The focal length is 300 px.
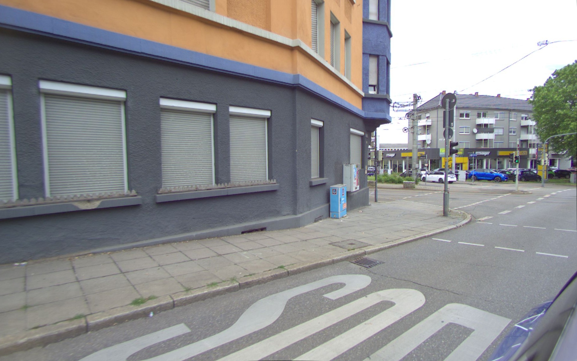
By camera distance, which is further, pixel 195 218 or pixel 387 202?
pixel 387 202

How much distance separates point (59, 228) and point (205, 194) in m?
2.44

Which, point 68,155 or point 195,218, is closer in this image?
point 68,155

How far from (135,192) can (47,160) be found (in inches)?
52.8

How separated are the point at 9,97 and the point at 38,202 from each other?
155 cm

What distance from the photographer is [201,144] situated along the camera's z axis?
21.0 ft

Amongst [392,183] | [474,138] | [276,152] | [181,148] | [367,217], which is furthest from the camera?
[474,138]

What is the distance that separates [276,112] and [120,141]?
3574 millimetres

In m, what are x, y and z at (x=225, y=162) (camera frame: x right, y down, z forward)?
(-1.30, -0.31, 6.54)

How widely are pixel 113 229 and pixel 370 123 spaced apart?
1210 cm

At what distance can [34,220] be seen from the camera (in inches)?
177

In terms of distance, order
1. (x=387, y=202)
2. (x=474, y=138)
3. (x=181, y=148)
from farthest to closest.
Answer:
(x=474, y=138), (x=387, y=202), (x=181, y=148)

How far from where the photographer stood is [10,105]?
440 centimetres

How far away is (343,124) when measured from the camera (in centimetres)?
1131

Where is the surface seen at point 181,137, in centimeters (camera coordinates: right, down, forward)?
(-210, -77, 610)

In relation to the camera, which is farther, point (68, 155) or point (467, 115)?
point (467, 115)

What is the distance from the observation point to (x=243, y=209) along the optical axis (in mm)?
6918

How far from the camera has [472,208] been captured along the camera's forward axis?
14.7 meters

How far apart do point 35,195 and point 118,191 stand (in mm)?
1183

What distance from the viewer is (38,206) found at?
4476 millimetres

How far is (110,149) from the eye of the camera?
530 centimetres

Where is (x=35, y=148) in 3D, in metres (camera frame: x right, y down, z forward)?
(-3.74, -0.41, 4.47)

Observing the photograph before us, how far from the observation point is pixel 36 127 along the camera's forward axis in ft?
14.6
